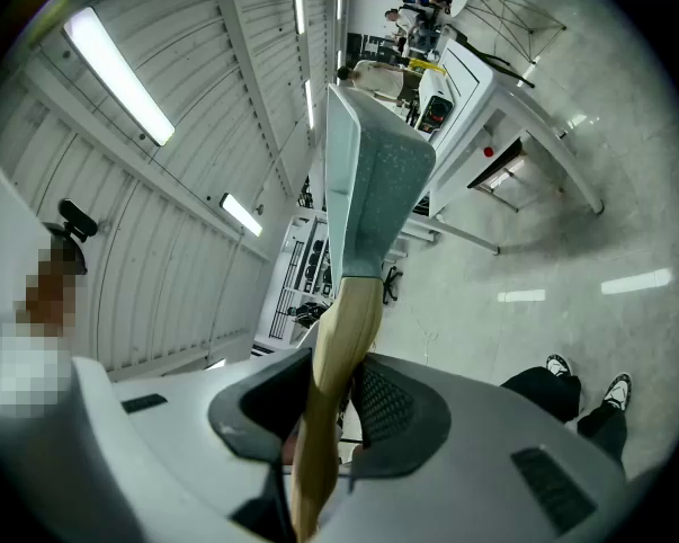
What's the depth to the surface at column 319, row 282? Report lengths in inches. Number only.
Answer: 152.5
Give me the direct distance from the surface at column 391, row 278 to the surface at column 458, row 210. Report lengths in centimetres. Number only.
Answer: 143.7
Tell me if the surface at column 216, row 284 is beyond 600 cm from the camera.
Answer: no
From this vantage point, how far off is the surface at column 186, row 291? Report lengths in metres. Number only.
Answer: 1.877
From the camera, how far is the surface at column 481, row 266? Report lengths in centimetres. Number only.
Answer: 106.8
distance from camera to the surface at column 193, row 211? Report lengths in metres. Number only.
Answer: 1.504
